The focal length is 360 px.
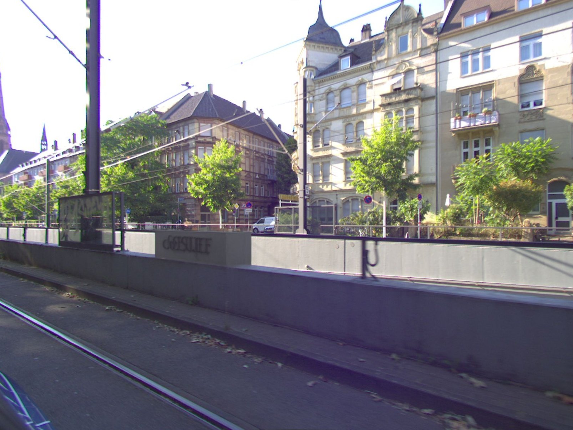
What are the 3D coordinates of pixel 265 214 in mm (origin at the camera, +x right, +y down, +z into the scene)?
(-3600, -85, 63283)

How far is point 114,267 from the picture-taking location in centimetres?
703

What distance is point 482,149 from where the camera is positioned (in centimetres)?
2697

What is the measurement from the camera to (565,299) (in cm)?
871

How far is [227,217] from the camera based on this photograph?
53.7 metres

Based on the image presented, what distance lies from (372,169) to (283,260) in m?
10.4

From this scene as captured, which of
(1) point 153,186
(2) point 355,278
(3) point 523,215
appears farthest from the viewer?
(1) point 153,186

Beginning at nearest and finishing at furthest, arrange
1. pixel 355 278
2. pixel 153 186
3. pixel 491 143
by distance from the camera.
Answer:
1. pixel 355 278
2. pixel 491 143
3. pixel 153 186

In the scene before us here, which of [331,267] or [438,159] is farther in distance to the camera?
[438,159]

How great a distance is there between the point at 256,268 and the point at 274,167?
2023 inches

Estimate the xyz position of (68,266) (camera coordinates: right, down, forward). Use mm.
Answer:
(-5152, 1182, 8622)

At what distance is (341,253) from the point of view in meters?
13.0

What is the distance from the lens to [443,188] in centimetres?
2875

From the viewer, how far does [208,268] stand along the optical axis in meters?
18.0

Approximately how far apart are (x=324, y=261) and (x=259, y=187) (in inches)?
1917

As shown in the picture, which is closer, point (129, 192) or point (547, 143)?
point (547, 143)

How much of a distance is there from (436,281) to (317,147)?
27934mm

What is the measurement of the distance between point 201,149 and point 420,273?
43.3m

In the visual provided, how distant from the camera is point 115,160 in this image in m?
47.8

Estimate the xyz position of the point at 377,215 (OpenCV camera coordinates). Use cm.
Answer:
(677, 3, 2631)

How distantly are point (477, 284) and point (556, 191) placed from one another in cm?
1977

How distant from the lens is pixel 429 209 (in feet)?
92.6

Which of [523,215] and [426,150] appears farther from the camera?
[426,150]
